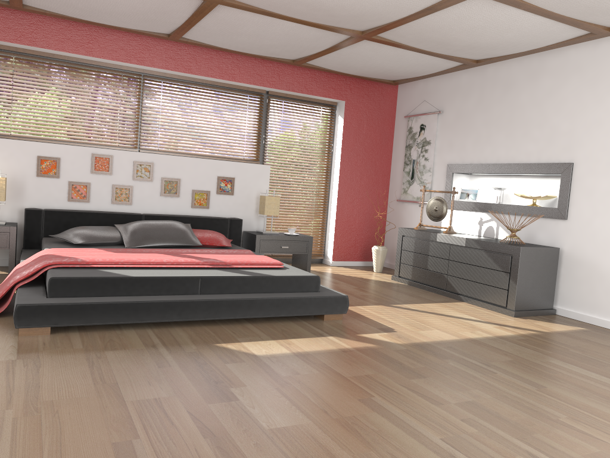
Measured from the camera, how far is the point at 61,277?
316 centimetres

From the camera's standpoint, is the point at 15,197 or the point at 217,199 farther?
the point at 217,199

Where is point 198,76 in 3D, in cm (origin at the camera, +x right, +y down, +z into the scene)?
(-118, -169, 585)

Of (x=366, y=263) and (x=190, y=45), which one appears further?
(x=366, y=263)

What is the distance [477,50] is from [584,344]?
8.86 feet

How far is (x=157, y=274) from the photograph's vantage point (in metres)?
3.51

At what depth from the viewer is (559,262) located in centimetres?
480

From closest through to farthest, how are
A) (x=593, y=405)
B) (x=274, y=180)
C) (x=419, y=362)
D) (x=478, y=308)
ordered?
(x=593, y=405), (x=419, y=362), (x=478, y=308), (x=274, y=180)

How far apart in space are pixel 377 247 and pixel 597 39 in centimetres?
314

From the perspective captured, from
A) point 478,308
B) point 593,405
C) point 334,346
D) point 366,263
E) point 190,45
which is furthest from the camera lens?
point 366,263

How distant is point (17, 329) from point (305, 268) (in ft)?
11.2

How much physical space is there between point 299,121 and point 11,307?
13.3 feet

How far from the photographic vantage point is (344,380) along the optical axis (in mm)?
2663

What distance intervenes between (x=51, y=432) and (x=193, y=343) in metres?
1.21

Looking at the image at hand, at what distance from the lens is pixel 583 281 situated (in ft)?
15.0

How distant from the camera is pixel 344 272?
6309 mm

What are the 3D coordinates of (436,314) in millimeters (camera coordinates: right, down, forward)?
(1091, 710, 4389)

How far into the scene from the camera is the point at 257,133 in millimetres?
6367

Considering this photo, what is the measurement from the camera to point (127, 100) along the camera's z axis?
222 inches

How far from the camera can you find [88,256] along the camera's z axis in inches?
147

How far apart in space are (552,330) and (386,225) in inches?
127

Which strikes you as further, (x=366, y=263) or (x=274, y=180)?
(x=366, y=263)

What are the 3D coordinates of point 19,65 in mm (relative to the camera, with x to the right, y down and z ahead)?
(-2815, -1615, 5218)
